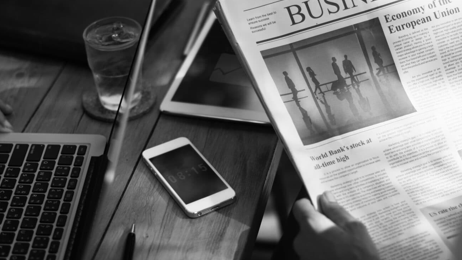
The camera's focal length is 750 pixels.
Check whether the distance from the camera to the spot at (199, 14) exceeds 820 mm.
Yep
If you measured straight from the laptop keyboard at (12, 237) to the tablet at (213, 82) with a ruler, what would you get?
Somewhere around 355 mm.
What's nearer the camera in this picture, the laptop keyboard or the tablet?
The laptop keyboard is closest.
What distance is the smartphone from the camera at?
Looks like 939 mm.
Range to the leather portfolio case?
I'd estimate 1149 mm.
Taking depth into account, what's the distance between the leather portfolio case at (70, 2) and the smartphone at (188, 177)?
Roughly 390 mm.
need distance the spot at (256, 128) to the spot at (3, 153)
It comes to 328 mm.
